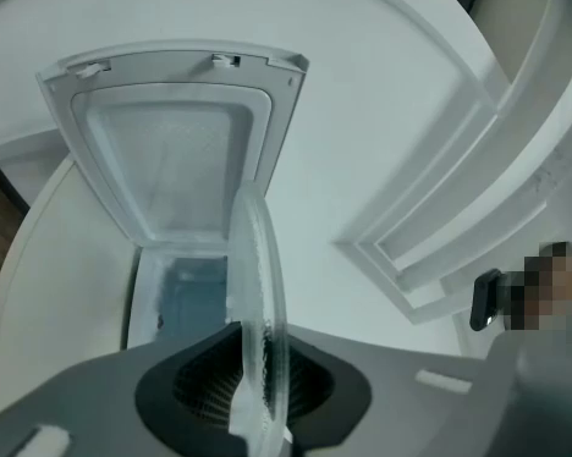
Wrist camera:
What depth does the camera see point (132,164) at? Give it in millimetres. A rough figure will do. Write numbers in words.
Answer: One hundred sixty-eight millimetres
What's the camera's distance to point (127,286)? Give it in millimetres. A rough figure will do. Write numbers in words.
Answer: Two hundred seventy-five millimetres
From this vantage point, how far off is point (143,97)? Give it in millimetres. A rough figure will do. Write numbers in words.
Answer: One hundred fifteen millimetres
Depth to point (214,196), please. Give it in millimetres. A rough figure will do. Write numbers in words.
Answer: Two hundred forty-six millimetres
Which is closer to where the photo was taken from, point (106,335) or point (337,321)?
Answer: Point (106,335)
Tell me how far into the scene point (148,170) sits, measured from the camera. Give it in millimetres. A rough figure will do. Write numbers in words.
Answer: One hundred eighty-two millimetres
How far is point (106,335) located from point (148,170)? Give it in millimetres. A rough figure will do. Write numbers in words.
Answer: Two hundred eighty-seven millimetres
